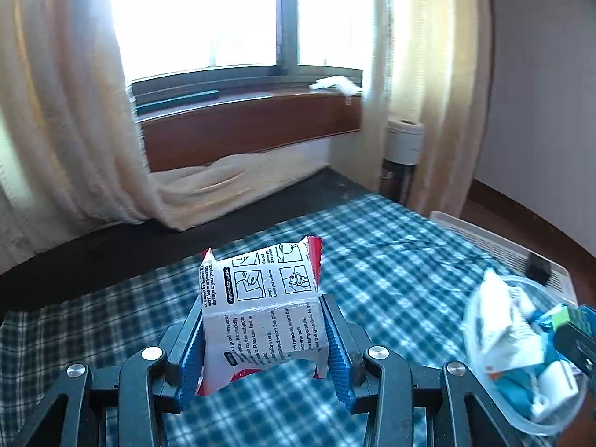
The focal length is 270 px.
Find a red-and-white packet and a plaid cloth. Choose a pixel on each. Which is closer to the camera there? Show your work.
Red-and-white packet: at (261, 309), depth ≈ 9.7 cm
Plaid cloth: at (276, 430), depth ≈ 17.9 cm
Depths: 9.7 < 17.9
Answer: red-and-white packet
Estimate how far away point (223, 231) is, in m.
0.404
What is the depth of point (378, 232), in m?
0.394
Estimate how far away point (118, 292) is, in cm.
30.4
